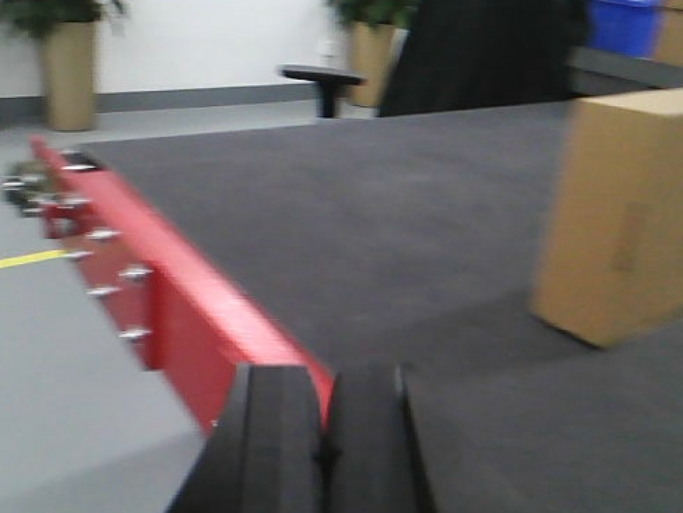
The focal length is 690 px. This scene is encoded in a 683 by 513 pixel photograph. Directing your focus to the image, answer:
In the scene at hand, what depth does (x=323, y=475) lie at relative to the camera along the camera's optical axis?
93 millimetres

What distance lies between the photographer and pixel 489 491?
0.275 ft

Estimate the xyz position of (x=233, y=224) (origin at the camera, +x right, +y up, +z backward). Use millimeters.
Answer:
(-101, 30, -644)

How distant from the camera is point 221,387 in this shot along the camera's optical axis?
1.472 ft

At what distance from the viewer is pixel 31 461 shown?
1368 mm

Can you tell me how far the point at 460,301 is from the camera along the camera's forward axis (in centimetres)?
54.5

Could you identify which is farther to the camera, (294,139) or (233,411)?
(294,139)

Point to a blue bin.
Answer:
[625,18]

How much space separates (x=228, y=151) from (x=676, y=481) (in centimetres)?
62.3

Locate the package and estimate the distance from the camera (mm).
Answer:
[659,207], 450 mm

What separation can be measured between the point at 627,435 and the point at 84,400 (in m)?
1.375

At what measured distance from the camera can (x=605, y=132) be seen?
0.441 meters

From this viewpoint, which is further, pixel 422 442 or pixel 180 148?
pixel 180 148

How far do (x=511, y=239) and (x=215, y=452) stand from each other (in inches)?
24.02

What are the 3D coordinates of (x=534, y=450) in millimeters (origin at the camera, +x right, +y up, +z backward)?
(104, -105, -386)

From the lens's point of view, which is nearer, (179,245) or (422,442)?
(422,442)

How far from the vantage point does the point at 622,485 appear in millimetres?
367

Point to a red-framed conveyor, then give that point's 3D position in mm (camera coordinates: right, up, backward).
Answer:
(192,312), at (-105, -39, -488)

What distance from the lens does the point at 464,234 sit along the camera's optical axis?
2.238 ft

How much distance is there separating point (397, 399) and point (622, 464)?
320 mm
